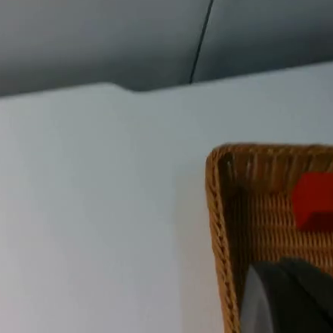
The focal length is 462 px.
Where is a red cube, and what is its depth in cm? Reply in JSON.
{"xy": [319, 200], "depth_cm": 52.3}
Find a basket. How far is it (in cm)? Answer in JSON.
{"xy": [220, 220], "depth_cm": 50.0}
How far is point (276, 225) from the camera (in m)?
0.57
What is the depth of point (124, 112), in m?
0.68
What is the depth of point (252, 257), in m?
0.54
